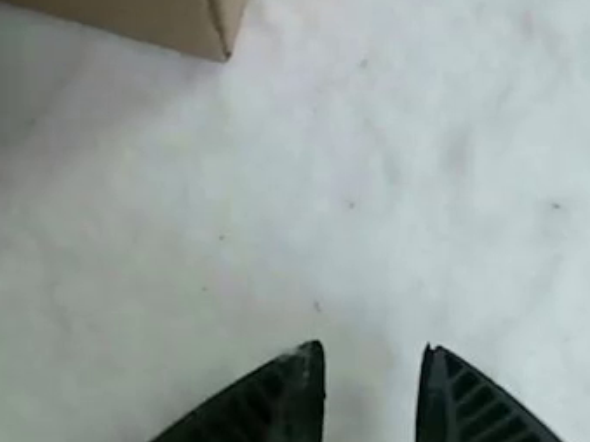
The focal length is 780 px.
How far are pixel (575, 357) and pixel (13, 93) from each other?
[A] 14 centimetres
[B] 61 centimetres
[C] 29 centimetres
[A]
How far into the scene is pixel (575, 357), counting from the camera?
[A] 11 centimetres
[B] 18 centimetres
[B]
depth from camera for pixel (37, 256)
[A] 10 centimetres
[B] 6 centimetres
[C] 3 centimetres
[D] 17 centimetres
[D]
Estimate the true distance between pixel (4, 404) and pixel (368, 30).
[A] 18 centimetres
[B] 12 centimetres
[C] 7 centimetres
[B]
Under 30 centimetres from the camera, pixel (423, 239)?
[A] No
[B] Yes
[B]
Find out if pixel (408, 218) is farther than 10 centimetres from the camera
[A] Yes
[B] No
[A]
